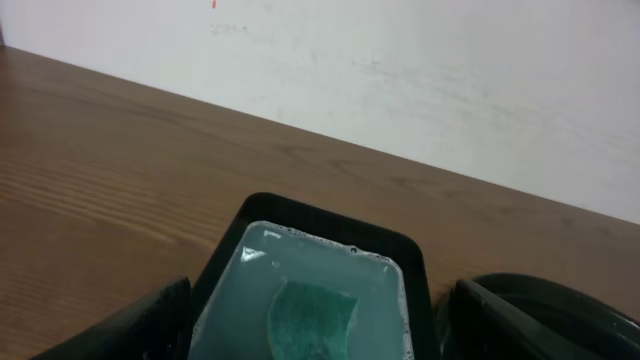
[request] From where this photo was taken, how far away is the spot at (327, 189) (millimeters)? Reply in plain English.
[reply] The spot at (327, 189) sits 471mm from the camera.
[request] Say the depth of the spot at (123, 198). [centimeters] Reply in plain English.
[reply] The estimated depth of the spot at (123, 198) from the camera is 34.4cm.
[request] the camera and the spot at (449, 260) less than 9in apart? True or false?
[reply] false
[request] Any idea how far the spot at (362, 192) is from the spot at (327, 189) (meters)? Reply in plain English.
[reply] The direct distance between the spot at (362, 192) and the spot at (327, 189) works out to 0.056m.
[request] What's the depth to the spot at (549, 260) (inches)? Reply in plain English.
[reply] The spot at (549, 260) appears at a camera distance of 18.7in.
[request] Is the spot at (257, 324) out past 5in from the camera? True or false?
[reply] true
